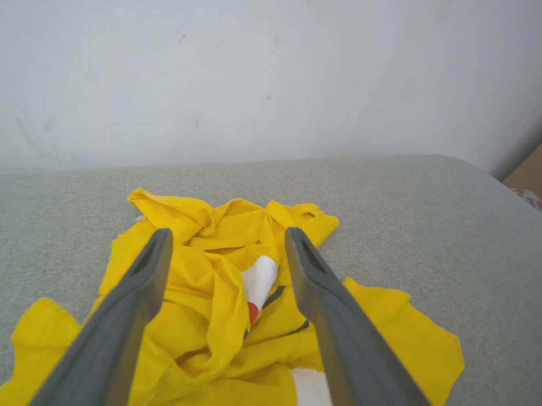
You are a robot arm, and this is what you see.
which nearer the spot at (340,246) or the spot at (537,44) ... the spot at (340,246)
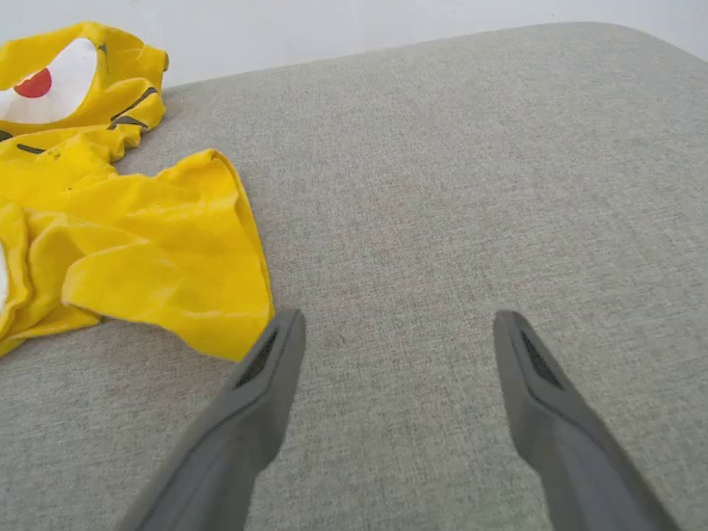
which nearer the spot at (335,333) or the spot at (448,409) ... the spot at (448,409)
